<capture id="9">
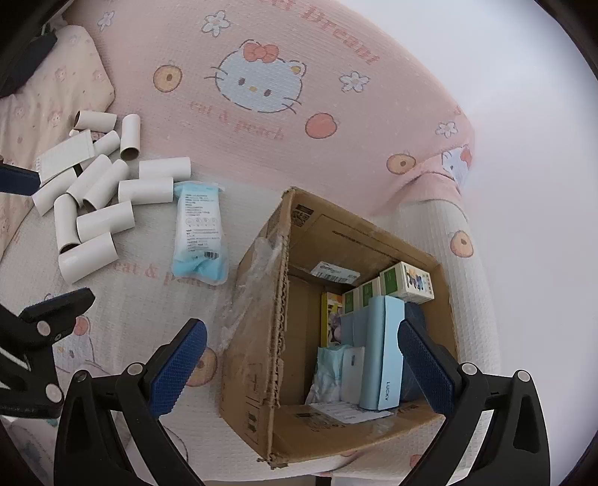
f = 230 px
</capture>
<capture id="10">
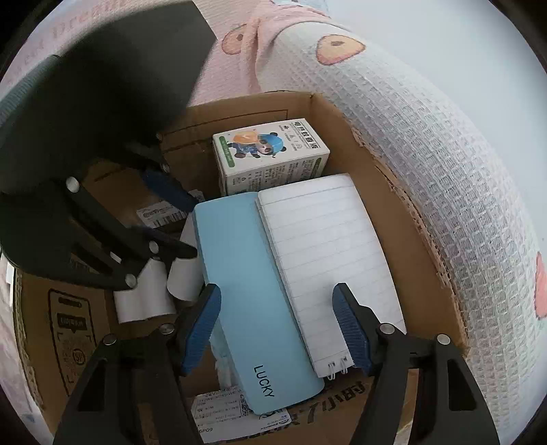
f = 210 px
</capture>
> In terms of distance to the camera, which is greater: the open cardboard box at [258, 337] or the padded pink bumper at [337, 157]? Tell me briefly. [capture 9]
I think the padded pink bumper.
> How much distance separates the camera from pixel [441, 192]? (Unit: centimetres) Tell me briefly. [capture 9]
40.0 centimeters from the camera.
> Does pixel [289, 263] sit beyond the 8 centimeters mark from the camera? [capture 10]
Yes.
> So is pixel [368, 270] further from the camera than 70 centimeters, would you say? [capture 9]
No.
